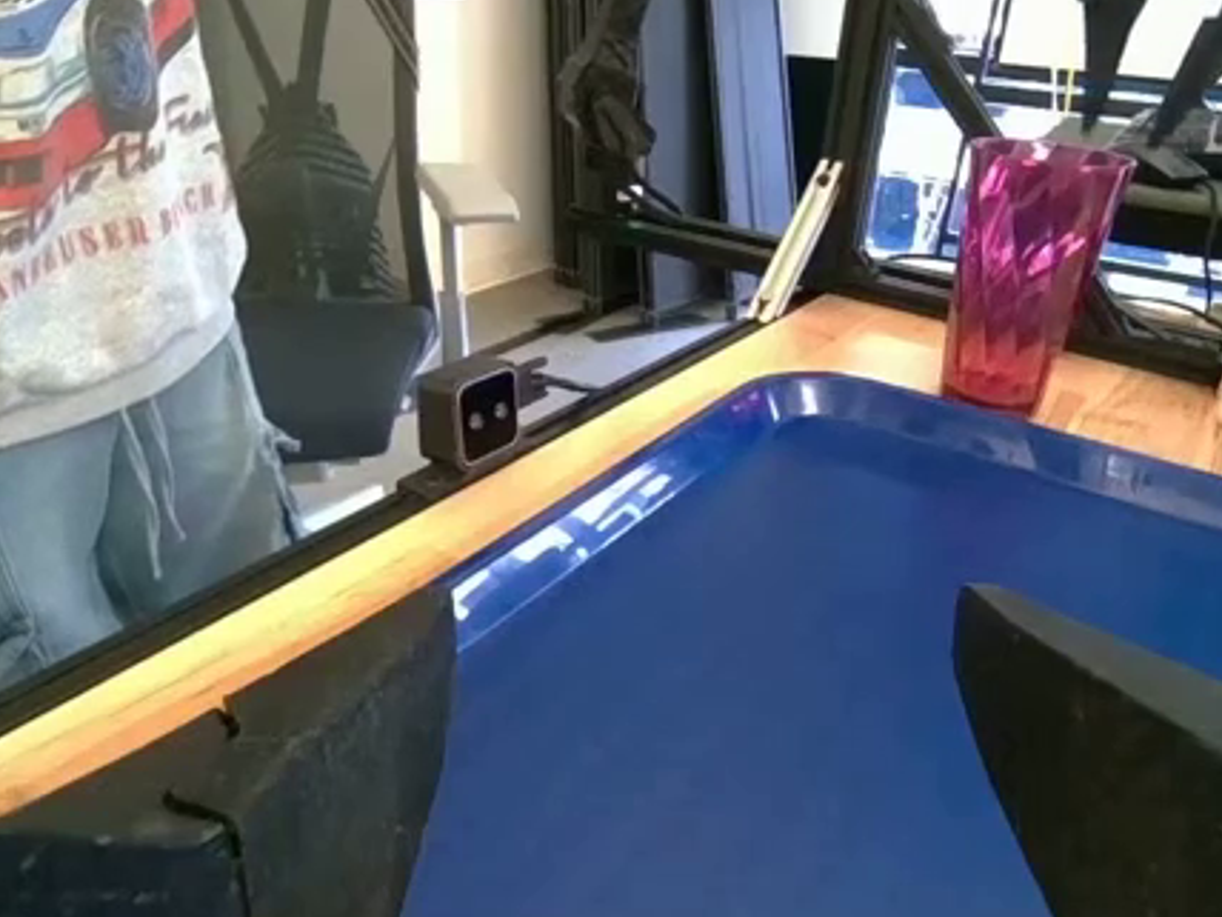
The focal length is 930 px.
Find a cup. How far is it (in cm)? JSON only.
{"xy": [1046, 189], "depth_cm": 53.7}
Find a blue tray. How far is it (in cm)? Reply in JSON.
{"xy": [715, 809], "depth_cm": 30.0}
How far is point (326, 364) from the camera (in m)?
1.335
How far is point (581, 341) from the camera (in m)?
2.963
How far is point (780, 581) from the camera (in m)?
0.418
